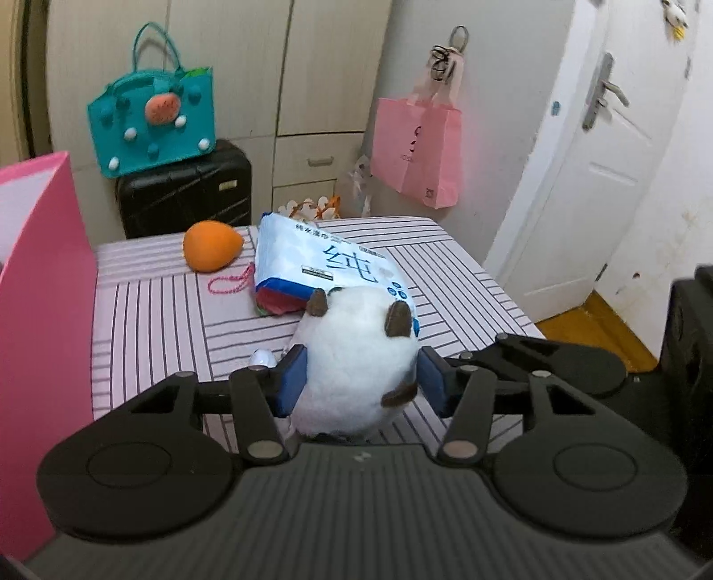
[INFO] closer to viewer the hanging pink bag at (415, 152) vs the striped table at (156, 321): The striped table
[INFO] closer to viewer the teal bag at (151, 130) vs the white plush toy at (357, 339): The white plush toy
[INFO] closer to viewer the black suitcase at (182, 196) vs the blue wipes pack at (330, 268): The blue wipes pack
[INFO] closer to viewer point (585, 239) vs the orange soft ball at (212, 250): The orange soft ball at (212, 250)
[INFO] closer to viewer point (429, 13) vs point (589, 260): Point (429, 13)
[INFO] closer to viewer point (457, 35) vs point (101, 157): Point (101, 157)
